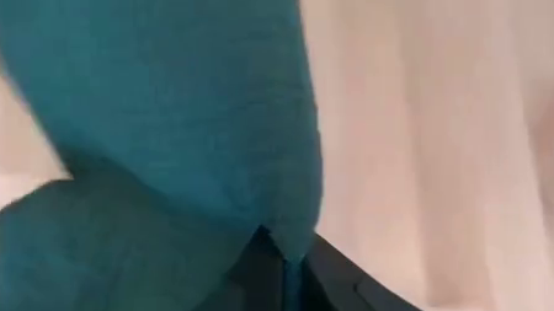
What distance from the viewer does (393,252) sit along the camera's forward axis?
0.939 feet

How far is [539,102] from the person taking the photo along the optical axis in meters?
0.323

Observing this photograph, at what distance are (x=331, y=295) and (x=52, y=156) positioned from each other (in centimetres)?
26.8

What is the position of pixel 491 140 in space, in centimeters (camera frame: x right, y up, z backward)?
(16.0, 1.0, -31.2)

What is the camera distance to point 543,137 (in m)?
0.317

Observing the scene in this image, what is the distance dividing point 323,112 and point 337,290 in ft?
0.795

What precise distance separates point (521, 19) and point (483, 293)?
21.6 centimetres

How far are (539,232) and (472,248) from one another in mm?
53

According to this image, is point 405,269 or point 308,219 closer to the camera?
point 308,219

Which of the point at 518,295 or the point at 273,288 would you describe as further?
the point at 518,295

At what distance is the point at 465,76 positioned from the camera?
32.2 cm

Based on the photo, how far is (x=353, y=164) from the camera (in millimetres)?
297

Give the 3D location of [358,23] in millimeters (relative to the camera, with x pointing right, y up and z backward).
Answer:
(62, 101, -322)

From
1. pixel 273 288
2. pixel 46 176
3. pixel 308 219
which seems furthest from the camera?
pixel 46 176

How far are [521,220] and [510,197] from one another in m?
0.018

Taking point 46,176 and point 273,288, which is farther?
point 46,176

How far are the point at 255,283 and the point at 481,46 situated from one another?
1.063 ft

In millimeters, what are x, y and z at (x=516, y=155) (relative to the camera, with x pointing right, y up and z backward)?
(178, -1, -312)

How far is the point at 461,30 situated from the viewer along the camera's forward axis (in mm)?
330

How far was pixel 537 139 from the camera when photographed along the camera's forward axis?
12.45 inches

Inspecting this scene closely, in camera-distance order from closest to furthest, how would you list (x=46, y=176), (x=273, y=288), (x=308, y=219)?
(x=273, y=288) < (x=308, y=219) < (x=46, y=176)

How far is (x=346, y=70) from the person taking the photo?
1.024 feet

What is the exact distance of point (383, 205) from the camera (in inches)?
11.52
